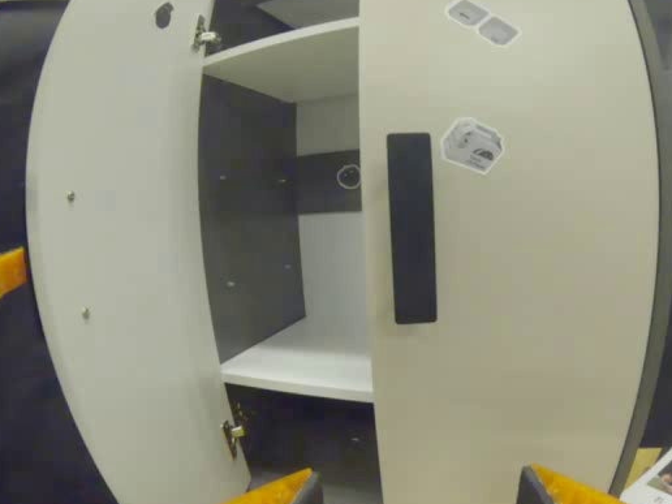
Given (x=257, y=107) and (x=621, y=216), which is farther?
(x=257, y=107)

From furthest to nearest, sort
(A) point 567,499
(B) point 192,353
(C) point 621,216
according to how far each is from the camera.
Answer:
(B) point 192,353
(C) point 621,216
(A) point 567,499

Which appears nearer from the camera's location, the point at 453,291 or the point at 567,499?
the point at 567,499

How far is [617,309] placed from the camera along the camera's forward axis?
0.291 metres

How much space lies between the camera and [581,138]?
0.933 ft

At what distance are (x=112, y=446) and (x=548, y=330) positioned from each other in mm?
429

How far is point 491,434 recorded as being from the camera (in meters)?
0.319

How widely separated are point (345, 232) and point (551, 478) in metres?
0.551

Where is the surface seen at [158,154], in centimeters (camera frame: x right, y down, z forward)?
(-19.4, -12.4, 41.3)

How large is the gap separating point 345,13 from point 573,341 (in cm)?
67.4

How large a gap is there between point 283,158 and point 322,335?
315mm

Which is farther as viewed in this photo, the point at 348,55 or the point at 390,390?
the point at 348,55

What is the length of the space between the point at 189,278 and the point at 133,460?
0.773 ft

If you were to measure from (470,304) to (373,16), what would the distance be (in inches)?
11.14

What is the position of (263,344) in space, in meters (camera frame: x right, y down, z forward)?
(-0.106, 0.145, 0.576)

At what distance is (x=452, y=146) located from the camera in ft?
0.987

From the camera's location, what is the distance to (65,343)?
1.008 feet

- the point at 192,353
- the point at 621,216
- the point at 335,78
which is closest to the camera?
the point at 621,216

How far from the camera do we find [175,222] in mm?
441

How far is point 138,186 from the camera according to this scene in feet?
1.286

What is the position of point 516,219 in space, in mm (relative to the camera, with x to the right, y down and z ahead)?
(138, -32, 302)

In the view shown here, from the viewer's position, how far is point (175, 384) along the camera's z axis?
0.422 m

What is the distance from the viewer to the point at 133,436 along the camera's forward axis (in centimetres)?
35.5
